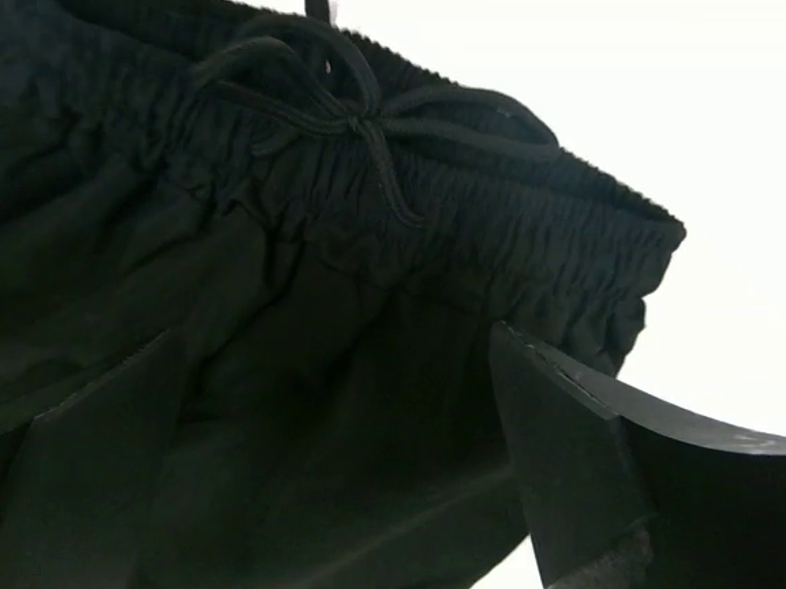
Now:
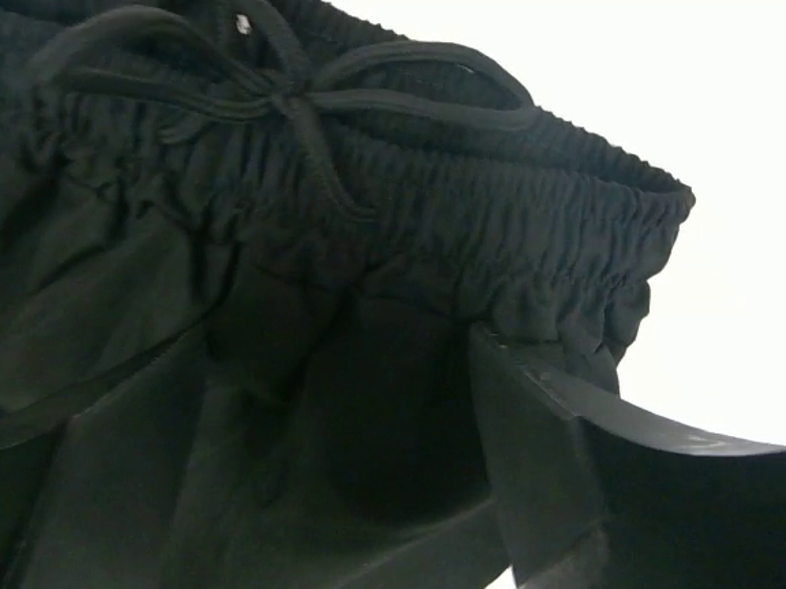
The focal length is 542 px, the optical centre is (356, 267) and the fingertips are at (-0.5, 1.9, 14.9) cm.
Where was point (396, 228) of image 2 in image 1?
[439, 236]
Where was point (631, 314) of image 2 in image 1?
[629, 325]
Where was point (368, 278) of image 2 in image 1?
[412, 278]
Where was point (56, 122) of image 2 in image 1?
[164, 132]
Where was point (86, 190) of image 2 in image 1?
[180, 190]
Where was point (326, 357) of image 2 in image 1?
[376, 344]
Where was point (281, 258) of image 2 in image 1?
[341, 255]
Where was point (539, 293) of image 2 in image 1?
[557, 301]
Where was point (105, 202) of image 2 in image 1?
[197, 200]
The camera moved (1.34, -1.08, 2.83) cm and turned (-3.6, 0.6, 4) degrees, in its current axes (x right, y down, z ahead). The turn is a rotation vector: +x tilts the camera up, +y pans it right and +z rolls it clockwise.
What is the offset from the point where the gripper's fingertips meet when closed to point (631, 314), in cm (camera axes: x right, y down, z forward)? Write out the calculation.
Same point in image 1: (629, 325)
Lens distortion: small
With the camera's turn undone = (629, 325) rotated by (3.6, -0.6, -4) degrees = (623, 272)
Parallax in y = 272 - 314 = -42 px
Pixels from centre = 272 - 267 = 5 px
Depth = (focal length * move down - pixels from centre * move ahead) / parallax = (542 * (-1.08) - 5 * 2.83) / (-42) = (-585.36 - 14.15) / (-42) = -599.51 / (-42) = 14.3 cm
Right of the camera = (x - centre x) * depth / focal length = (631 - 356) * 14.3 / 542 = 7.3 cm
Down from the camera = (y - centre y) * depth / focal length = (314 - 267) * 14.3 / 542 = 1.2 cm
From the fingertips = (right, down, depth) - fingertips = (7.3, 1.2, 14.3) - (-0.5, 1.9, 14.9) = (7.8, -0.7, -0.6) cm
If I closed now, would that point be between the fingertips? no
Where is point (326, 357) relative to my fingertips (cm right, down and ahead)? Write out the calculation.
Same point in image 1: (376, 344)
Lens distortion: small
With the camera's turn undone = (376, 344) rotated by (3.6, -0.6, -4) degrees = (374, 308)
Parallax in y = 308 - 357 = -49 px
Pixels from centre = 308 - 267 = 41 px
Depth = (focal length * move down - pixels from centre * move ahead) / parallax = (542 * (-1.08) - 41 * 2.83) / (-49) = (-585.36 - 116.03) / (-49) = -701.39 / (-49) = 14.3 cm
Right of the camera = (x - centre x) * depth / focal length = (326 - 356) * 14.3 / 542 = -0.8 cm
Down from the camera = (y - centre y) * depth / focal length = (357 - 267) * 14.3 / 542 = 2.4 cm
From the fingertips = (right, down, depth) - fingertips = (-0.8, 2.4, 14.3) - (-0.5, 1.9, 14.9) = (-0.3, 0.5, -0.6) cm
If I closed now, would that point be between the fingertips? yes
